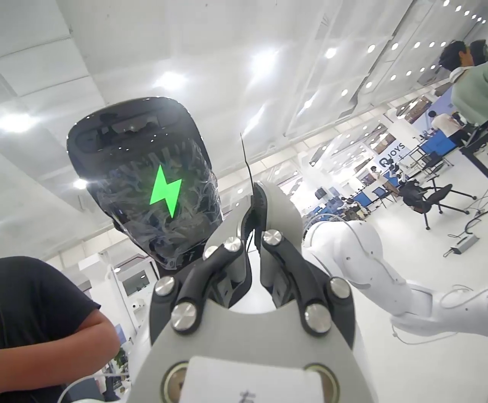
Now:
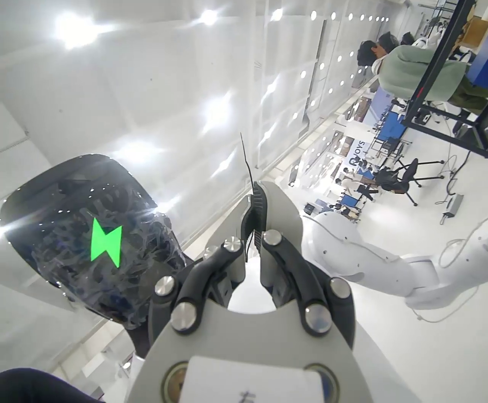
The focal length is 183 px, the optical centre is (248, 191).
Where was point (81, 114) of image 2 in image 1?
[124, 25]
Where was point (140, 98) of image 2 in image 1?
[188, 23]
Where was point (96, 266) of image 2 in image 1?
[154, 211]
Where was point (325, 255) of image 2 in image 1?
[347, 261]
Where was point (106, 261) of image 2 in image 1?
[163, 208]
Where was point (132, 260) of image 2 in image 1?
[185, 214]
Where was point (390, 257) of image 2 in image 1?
[398, 280]
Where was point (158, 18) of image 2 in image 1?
out of view
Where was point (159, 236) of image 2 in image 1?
[211, 198]
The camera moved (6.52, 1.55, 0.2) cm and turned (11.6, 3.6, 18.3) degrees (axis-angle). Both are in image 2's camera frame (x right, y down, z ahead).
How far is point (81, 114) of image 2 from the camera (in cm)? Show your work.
Match in image 1: (124, 25)
Lens distortion: too large to triangulate
Depth ≈ 241.8 cm
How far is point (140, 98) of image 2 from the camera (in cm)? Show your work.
Match in image 1: (188, 23)
Lens distortion: too large to triangulate
Depth ≈ 279.3 cm
